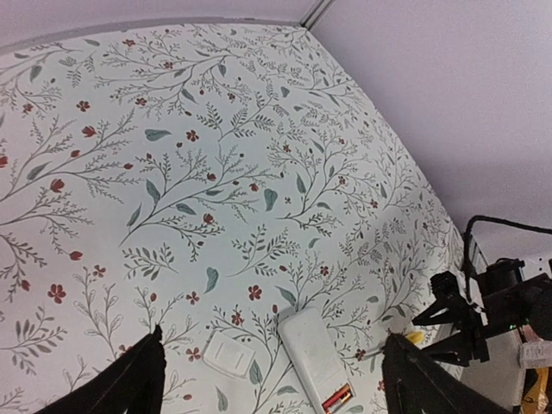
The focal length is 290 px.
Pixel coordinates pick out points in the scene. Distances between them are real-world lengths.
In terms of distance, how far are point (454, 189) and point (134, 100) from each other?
0.729m

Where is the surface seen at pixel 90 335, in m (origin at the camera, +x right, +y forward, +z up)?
(-0.157, 0.201, -0.113)

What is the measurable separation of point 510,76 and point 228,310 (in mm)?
715

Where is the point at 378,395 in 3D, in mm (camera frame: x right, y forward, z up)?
(139, 318, -256)

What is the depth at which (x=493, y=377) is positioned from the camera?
486 mm

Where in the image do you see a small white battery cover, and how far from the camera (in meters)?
[228, 355], 0.256 meters

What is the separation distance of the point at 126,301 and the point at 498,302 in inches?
16.29

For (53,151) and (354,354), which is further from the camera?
(354,354)

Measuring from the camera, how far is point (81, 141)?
10.52 inches

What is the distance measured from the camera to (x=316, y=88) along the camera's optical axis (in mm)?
552

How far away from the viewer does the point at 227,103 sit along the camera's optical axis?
0.404 m

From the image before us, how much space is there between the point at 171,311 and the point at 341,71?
64.5 centimetres

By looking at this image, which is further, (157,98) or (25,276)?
(157,98)

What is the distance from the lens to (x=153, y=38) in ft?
1.273

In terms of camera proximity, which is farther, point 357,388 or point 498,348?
point 498,348

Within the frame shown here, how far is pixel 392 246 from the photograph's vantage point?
459 mm

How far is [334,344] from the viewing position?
0.322m

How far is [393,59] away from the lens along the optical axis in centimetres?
63.9
